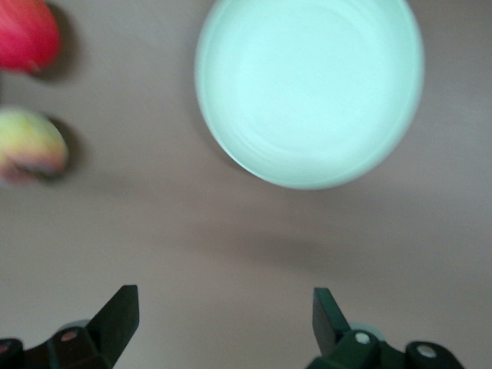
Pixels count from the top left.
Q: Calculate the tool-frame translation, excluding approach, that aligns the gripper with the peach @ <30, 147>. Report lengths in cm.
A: Left 19.1 centimeters, up 8.2 centimeters.
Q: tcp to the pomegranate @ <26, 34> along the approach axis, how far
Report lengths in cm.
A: 11.8 centimeters.
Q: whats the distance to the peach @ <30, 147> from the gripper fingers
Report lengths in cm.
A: 24.1 centimeters.
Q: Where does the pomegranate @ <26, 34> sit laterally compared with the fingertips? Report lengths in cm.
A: Left 18.2 centimeters.
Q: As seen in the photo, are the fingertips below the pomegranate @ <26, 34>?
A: Yes.
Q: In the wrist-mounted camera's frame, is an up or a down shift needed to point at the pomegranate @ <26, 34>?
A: Up.
